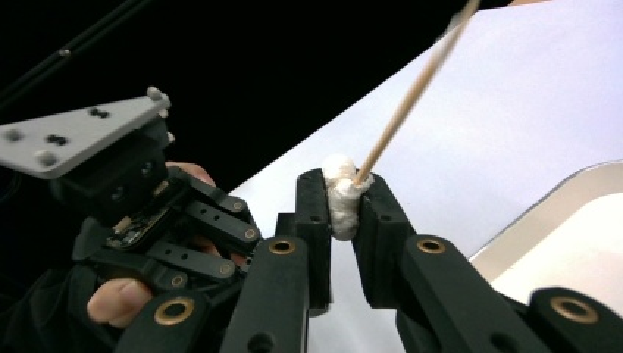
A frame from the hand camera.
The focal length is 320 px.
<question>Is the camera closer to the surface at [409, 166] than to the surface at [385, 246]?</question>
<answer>nope</answer>
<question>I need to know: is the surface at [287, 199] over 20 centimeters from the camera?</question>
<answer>yep</answer>
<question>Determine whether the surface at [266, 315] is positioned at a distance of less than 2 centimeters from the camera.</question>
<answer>nope</answer>
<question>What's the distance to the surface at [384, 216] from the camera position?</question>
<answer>7.9 centimeters</answer>
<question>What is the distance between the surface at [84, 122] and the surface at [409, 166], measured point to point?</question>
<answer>24.5 centimeters</answer>
